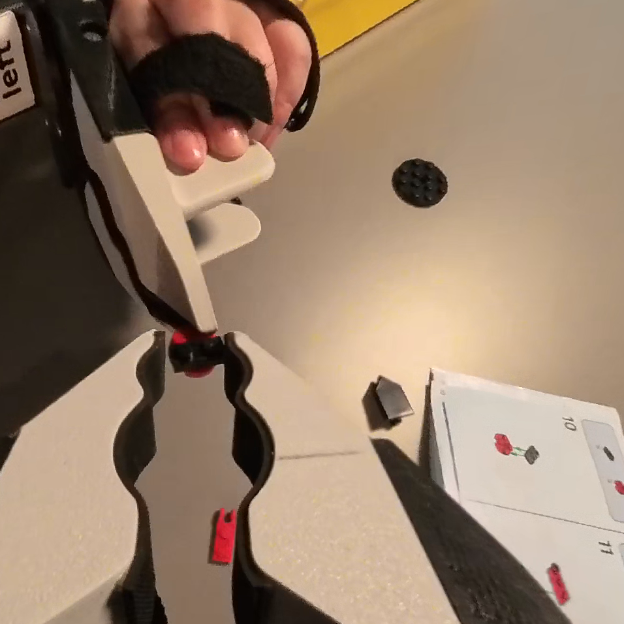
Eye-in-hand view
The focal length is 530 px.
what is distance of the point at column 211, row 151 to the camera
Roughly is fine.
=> Approximately 0.18 meters.
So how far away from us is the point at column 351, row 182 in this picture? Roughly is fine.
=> Approximately 0.33 meters.
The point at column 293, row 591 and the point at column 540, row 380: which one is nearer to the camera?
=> The point at column 293, row 591.
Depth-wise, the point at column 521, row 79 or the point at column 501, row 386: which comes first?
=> The point at column 501, row 386.
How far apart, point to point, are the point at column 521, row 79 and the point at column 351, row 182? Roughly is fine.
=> Approximately 0.16 meters.
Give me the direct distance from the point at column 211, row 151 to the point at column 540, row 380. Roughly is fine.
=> Approximately 0.22 meters.
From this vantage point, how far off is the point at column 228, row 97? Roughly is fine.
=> Approximately 0.18 meters.
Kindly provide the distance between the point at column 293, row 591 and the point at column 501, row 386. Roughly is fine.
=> Approximately 0.25 meters.
